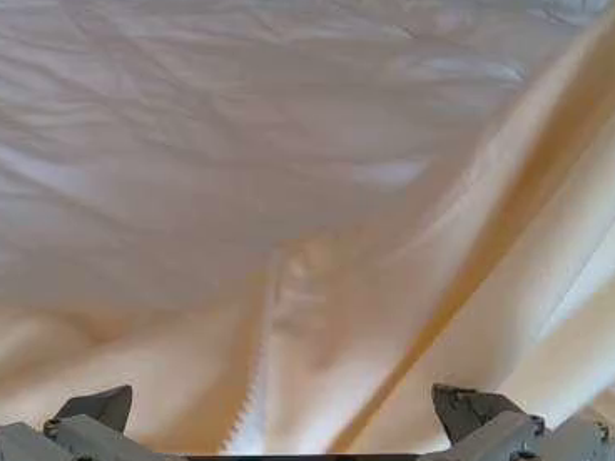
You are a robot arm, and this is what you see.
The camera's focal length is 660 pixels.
Ranking the spot at pixel (537, 12) and the spot at pixel (17, 67) by depth, the farther comes out as the spot at pixel (537, 12).
As for the spot at pixel (86, 258) and the spot at pixel (435, 52), the farther away is the spot at pixel (435, 52).
Relative to the camera, the spot at pixel (124, 269) sits at a depth of 46.6 cm.
The spot at pixel (124, 269) lies at a distance from the spot at pixel (17, 67) of about 47.5 cm.
